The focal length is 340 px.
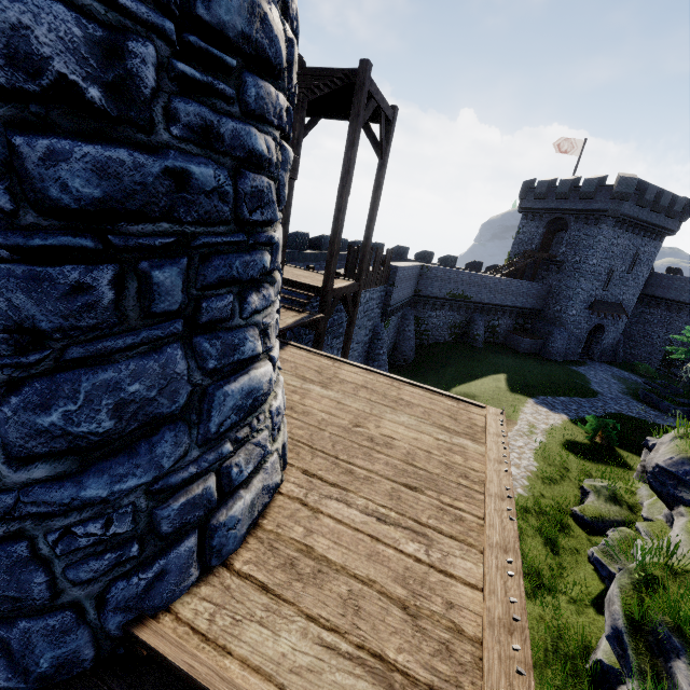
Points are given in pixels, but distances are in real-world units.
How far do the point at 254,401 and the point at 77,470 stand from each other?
1284 mm

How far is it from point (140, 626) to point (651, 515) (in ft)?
46.9

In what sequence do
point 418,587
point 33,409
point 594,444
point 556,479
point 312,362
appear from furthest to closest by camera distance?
point 594,444, point 556,479, point 312,362, point 418,587, point 33,409

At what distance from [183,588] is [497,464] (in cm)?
364

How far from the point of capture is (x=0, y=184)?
4.54 feet

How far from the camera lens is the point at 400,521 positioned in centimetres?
322

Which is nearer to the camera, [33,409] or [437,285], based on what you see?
[33,409]

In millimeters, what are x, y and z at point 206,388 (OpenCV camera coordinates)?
(-1017, 321, 2533)

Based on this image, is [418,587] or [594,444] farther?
[594,444]

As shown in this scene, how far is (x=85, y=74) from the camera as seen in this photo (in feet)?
4.62

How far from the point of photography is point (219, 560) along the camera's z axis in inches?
98.7

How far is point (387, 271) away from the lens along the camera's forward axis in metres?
21.1

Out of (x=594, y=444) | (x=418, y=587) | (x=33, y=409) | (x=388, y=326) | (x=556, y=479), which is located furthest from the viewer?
(x=388, y=326)

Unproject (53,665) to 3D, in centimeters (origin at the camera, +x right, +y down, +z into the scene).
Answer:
(-157, 173, 186)

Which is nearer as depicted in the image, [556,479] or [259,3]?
[259,3]

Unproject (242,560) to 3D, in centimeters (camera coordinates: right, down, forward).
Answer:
(-77, 161, 258)

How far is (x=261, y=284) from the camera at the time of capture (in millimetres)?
2910

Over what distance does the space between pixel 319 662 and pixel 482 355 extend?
3203 cm

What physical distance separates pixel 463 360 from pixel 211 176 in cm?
2975

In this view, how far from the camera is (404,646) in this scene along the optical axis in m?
2.23

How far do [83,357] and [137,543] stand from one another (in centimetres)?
118

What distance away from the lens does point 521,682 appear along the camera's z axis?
213cm

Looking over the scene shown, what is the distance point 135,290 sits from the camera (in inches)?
73.7
